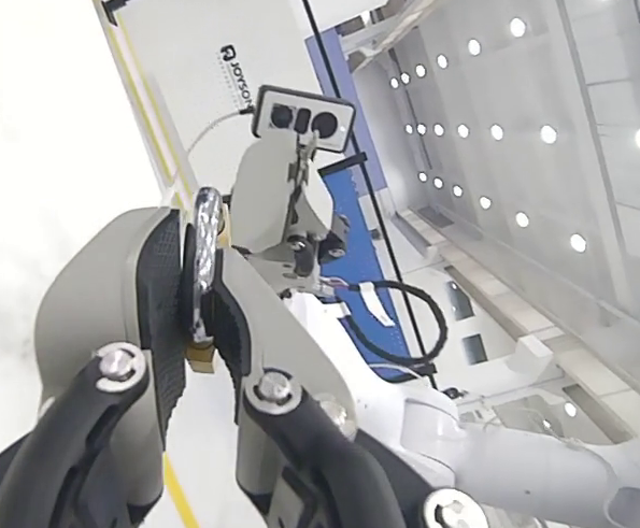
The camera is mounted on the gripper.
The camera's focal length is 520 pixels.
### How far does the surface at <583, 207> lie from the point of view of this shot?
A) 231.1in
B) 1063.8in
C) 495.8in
A

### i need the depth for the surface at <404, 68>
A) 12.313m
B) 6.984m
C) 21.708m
B

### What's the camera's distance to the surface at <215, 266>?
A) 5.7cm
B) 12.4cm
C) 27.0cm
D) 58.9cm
B

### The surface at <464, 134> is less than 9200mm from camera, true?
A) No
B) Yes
B

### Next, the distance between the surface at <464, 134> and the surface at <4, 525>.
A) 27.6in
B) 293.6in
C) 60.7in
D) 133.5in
B

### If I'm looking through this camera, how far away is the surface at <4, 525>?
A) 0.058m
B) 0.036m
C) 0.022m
A

